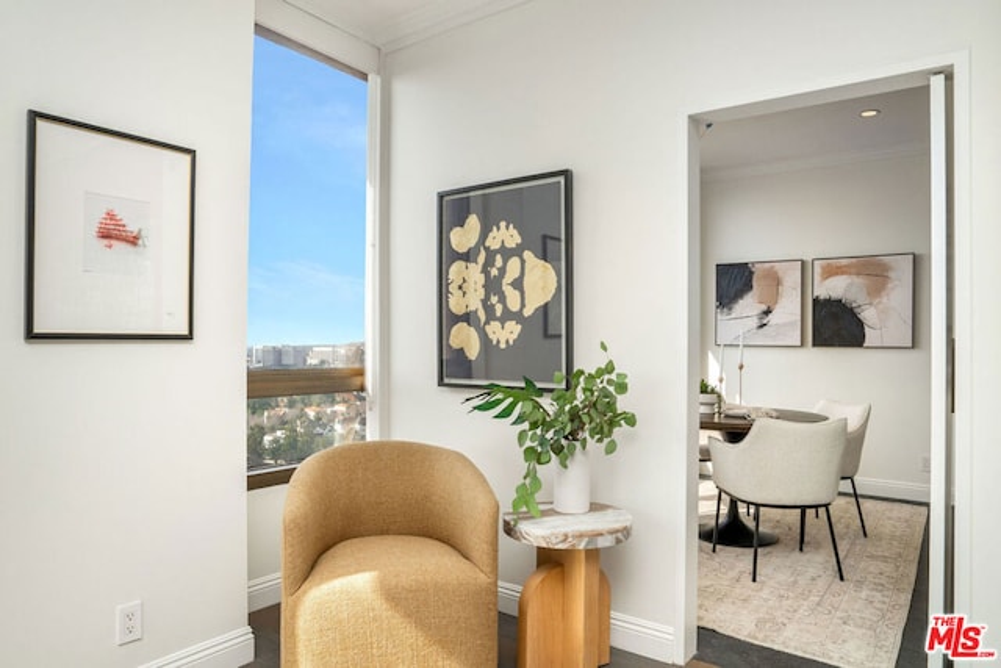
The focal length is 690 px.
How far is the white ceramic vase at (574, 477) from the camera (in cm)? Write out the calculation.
Edge pixels: (577, 448), (577, 514)
Actual size ≈ 24.3 cm
Size in pixels = 514 − 448 = 66 px
Depth = focal length × actual size ÷ size in pixels = 690 × 24.3 ÷ 66 = 254.0 cm
